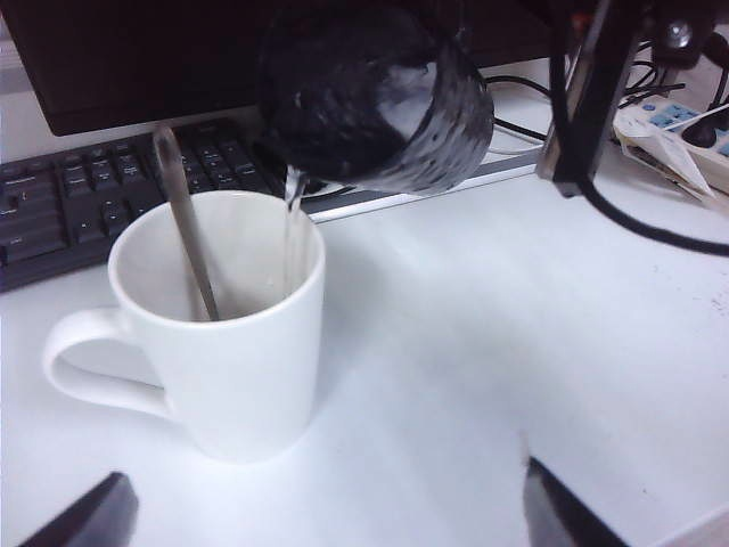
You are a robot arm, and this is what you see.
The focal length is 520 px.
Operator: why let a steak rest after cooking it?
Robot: Resting helps the meat hold on to its juices when you cut it.
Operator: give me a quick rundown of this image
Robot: Clear liquid is being poured from a see-through cup into a white mug with a thin stirrer or spoon in it, on a white desk by a keyboard and monitor.
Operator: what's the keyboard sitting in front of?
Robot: a dark monitor
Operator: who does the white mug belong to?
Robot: can't tell from the photo
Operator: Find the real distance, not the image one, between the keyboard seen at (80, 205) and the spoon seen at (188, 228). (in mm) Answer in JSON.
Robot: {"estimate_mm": 192}
